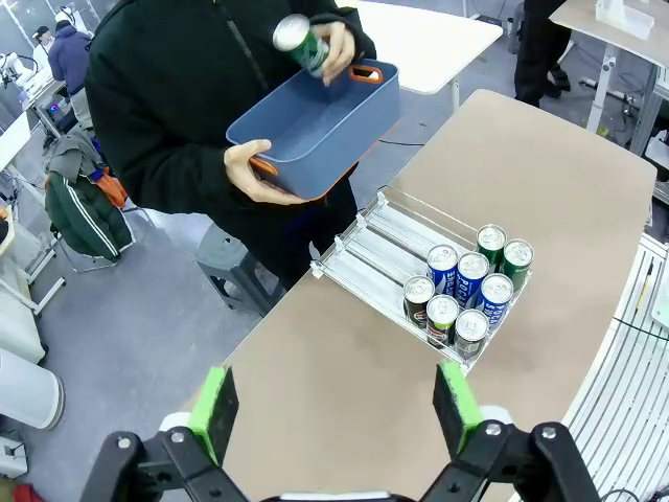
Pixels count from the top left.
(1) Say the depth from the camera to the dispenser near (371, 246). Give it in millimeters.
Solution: Approx. 804 mm
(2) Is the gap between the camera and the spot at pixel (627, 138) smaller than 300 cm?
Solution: Yes
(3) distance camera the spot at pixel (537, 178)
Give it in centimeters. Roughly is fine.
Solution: Approx. 80 cm
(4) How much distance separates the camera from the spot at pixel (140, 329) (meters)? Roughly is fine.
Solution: Approx. 1.89 m
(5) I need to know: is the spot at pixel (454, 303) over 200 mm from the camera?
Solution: Yes
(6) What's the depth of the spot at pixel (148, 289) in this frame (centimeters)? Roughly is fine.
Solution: Approx. 204 cm
